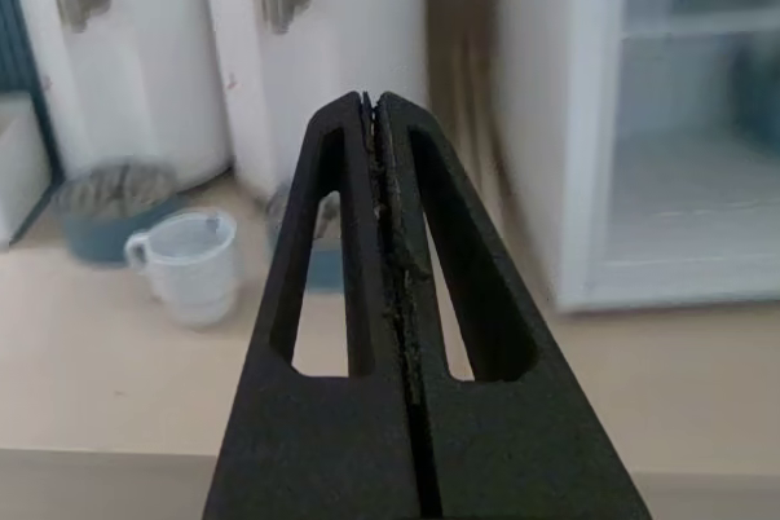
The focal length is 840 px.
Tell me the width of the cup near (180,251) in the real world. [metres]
0.077 m
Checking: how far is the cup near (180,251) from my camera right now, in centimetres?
71.6 cm
